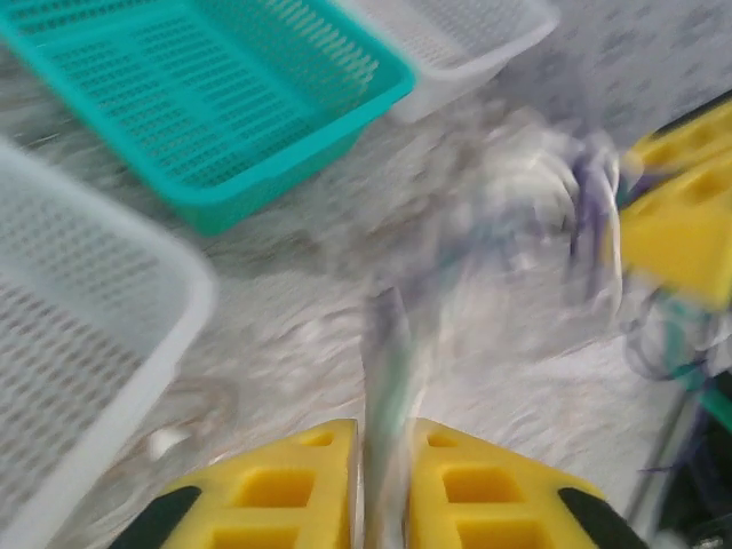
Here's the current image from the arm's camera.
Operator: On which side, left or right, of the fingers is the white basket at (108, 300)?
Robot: left
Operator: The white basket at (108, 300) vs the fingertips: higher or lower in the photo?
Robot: higher
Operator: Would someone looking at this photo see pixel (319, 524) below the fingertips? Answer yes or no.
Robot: yes
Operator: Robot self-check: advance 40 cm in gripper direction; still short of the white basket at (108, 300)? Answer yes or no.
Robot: no
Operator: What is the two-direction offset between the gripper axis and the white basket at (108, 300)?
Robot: left by 18.9 cm, down by 7.9 cm
